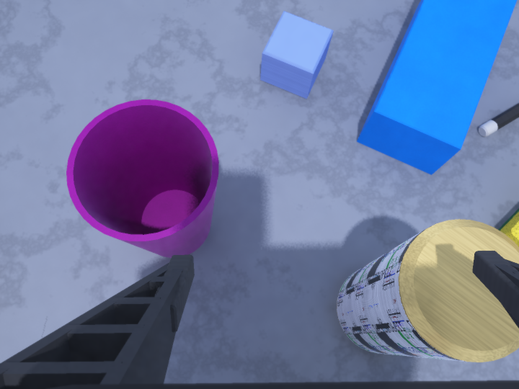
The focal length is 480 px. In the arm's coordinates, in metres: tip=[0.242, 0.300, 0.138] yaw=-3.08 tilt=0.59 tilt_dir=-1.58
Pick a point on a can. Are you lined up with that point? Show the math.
Can: pixel (431, 297)
Spot straight below the gripper: (286, 302)
Error right in the picture ≈ 0.041 m
Error up in the picture ≈ -0.009 m
Picture right, in the arm's axes = (cos(yaw), sin(yaw)) = (cos(-3.08), sin(-3.08)) = (-0.998, -0.062)
Picture up, in the arm's axes = (-sin(yaw), cos(yaw)) = (0.062, -0.998)
Move = error right × picture right + error up × picture up = 0.041 × (-0.998, -0.062) + (-0.009) × (0.062, -0.998) = (-0.041, 0.006) m
Goal = tip + move = (0.242, 0.300) + (-0.041, 0.006) = (0.201, 0.306) m
Length of the move = √((-0.041)² + 0.006²) = 0.041 m
Lined up (within 0.02 m)? 0.041 ≥ 0.02, so no
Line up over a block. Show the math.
Block: pixel (295, 54)
Spot straight below the gripper: (286, 302)
Error right in the picture ≈ 0.007 m
Error up in the picture ≈ 0.156 m
Picture right, in the arm's axes = (cos(yaw), sin(yaw)) = (cos(-3.08), sin(-3.08)) = (-0.998, -0.062)
Picture up, in the arm's axes = (-sin(yaw), cos(yaw)) = (0.062, -0.998)
Move = error right × picture right + error up × picture up = 0.007 × (-0.998, -0.062) + 0.156 × (0.062, -0.998) = (0.003, -0.156) m
Goal = tip + move = (0.242, 0.300) + (0.003, -0.156) = (0.245, 0.144) m
Length of the move = √(0.003² + (-0.156)²) = 0.156 m
Lined up before moving (within 0.02 m)? 0.156 ≥ 0.02, so no
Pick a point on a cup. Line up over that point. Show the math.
Cup: pixel (146, 176)
Spot straight below the gripper: (286, 302)
Error right in the picture ≈ -0.086 m
Error up in the picture ≈ 0.072 m
Picture right, in the arm's axes = (cos(yaw), sin(yaw)) = (cos(-3.08), sin(-3.08)) = (-0.998, -0.062)
Picture up, in the arm's axes = (-sin(yaw), cos(yaw)) = (0.062, -0.998)
Move = error right × picture right + error up × picture up = -0.086 × (-0.998, -0.062) + 0.072 × (0.062, -0.998) = (0.090, -0.067) m
Goal = tip + move = (0.242, 0.300) + (0.090, -0.067) = (0.332, 0.233) m
Length of the move = √(0.090² + (-0.067)²) = 0.112 m
Lined up before moving (within 0.02 m)? 0.112 ≥ 0.02, so no
